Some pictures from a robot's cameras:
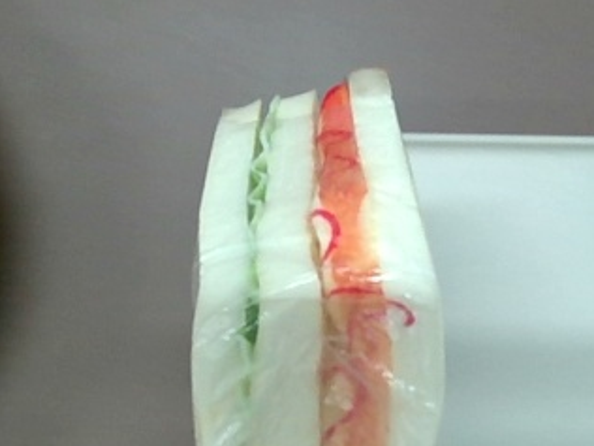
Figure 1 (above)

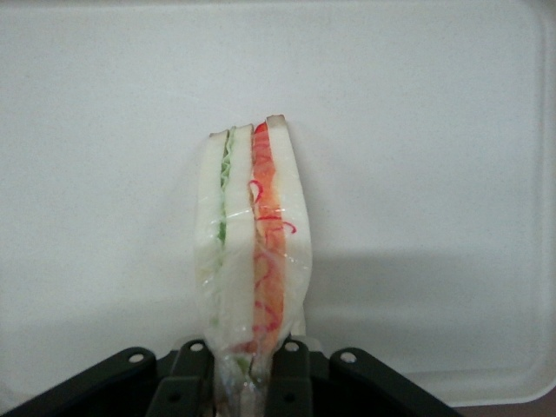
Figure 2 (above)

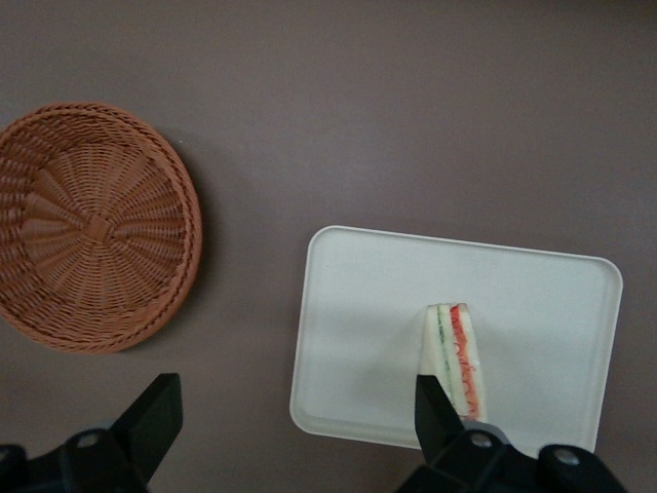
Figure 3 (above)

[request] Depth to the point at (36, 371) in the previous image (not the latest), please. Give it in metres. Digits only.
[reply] 0.213
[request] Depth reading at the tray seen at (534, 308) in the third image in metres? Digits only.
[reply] 0.481
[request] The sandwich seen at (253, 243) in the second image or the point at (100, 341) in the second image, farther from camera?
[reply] point at (100, 341) in the second image
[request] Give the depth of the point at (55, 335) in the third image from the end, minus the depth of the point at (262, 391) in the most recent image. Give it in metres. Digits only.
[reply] -0.120
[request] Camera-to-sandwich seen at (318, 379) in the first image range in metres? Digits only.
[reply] 0.131
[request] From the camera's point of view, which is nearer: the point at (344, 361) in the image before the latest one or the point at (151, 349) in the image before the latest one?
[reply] point at (344, 361) in the image before the latest one
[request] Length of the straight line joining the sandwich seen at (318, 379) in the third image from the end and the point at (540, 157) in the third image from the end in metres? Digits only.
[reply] 0.274
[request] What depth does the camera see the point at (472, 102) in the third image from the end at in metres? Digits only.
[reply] 0.372
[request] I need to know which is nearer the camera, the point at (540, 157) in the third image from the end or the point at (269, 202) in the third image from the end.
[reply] point at (269, 202) in the third image from the end
